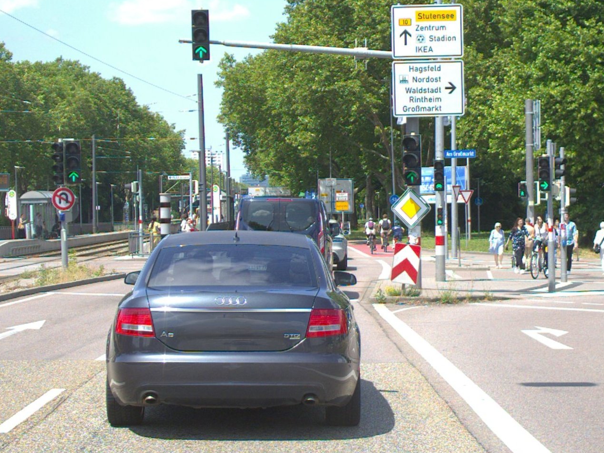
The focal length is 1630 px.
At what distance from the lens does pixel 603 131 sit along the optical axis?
75.4 meters

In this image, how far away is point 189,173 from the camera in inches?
2729

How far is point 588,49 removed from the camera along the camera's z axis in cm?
7704

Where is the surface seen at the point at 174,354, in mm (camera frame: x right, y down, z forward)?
(-837, 839, 10695)

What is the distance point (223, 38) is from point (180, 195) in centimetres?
2650

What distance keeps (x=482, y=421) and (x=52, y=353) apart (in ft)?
23.7

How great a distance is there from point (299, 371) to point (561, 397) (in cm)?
413

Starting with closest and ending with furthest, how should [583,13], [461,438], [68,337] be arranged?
1. [461,438]
2. [68,337]
3. [583,13]

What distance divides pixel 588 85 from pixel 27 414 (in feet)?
209

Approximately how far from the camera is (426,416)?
12699mm

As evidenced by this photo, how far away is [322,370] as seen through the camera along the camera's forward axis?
35.0ft

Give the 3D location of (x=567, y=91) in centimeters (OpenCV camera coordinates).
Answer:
(1205, -609, 7381)

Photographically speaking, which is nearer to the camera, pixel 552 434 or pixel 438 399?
pixel 552 434

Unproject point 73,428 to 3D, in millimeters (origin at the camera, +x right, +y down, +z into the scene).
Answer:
(-1655, 1452, 11769)

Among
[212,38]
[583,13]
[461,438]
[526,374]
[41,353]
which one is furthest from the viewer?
[583,13]

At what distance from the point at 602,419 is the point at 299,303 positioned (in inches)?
119

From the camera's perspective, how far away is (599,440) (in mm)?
11327

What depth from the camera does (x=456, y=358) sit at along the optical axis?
17.9m

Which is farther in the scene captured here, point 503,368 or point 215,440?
point 503,368

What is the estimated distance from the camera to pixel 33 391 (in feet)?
46.5

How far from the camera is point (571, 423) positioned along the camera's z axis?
40.2ft

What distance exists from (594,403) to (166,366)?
4.41 meters

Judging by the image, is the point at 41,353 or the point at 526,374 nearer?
the point at 526,374
